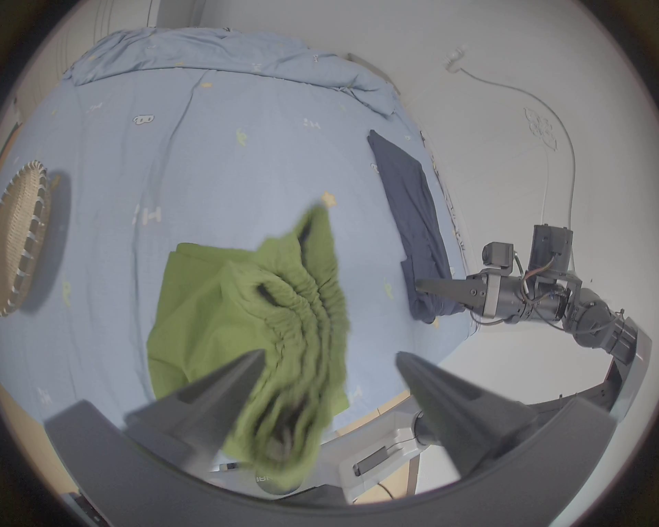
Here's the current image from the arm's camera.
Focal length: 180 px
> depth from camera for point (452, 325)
500 millimetres
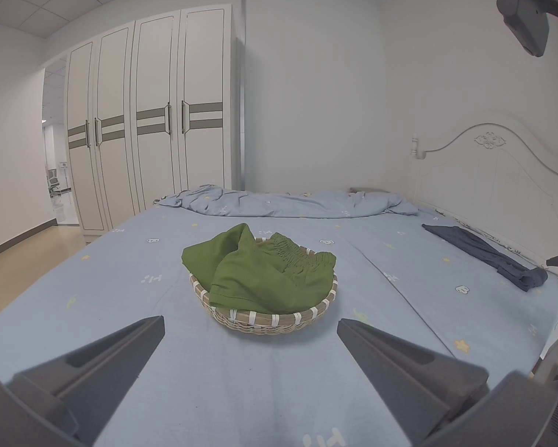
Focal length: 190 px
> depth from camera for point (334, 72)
1624 millimetres
